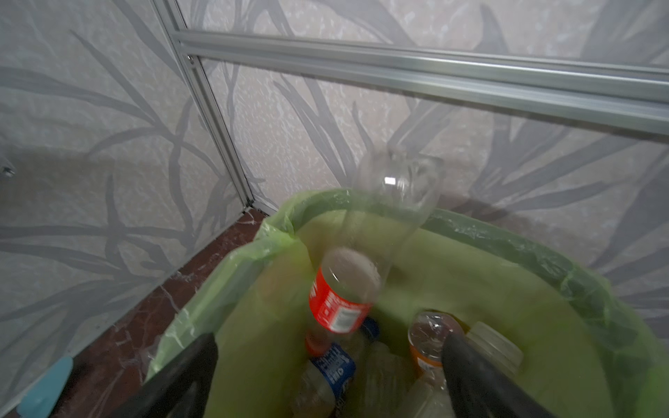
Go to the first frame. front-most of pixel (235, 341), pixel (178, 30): pixel (235, 341)
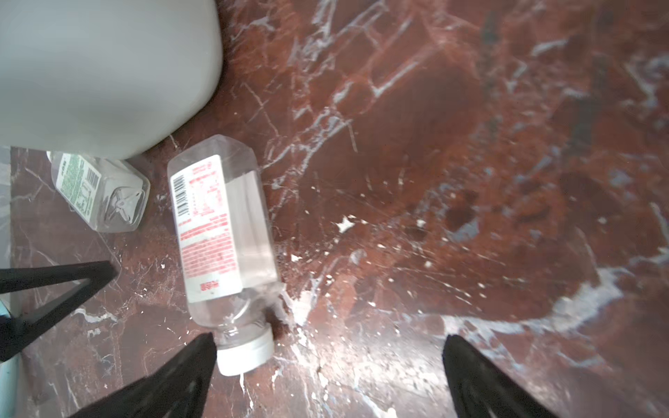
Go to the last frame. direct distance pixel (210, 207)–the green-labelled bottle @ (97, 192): 17 cm
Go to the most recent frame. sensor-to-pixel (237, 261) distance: 16 cm
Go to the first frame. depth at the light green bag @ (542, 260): 17 cm
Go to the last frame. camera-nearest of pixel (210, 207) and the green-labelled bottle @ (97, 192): pixel (210, 207)
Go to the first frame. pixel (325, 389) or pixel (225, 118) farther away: pixel (225, 118)
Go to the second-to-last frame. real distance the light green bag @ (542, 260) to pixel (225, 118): 60 cm
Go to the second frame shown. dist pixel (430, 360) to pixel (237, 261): 14 cm
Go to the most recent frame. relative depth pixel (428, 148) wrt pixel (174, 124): -8 cm
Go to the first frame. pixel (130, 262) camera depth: 55 cm
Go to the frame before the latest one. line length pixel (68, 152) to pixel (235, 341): 47 cm
